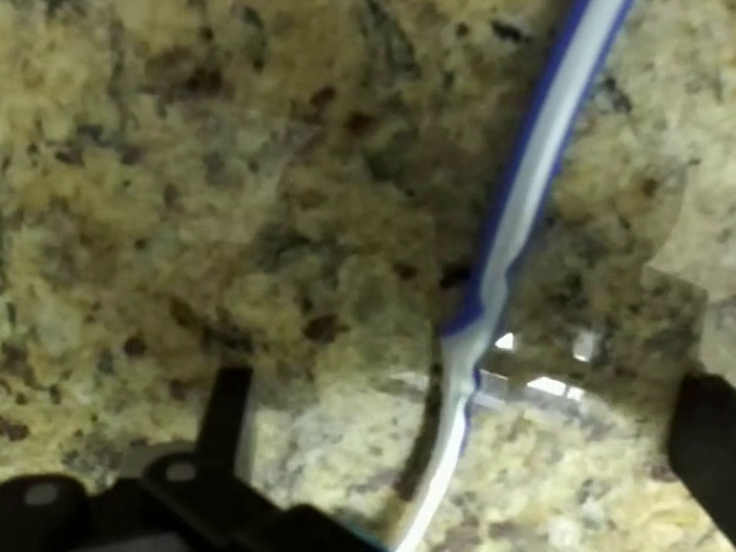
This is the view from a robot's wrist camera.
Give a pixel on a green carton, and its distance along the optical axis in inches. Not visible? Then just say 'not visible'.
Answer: not visible
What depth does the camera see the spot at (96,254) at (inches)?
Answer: 5.8 inches
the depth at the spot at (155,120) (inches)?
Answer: 5.6 inches
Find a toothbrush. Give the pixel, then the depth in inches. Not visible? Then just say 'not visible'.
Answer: (550,125), 5.5 inches
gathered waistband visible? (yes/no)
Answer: no
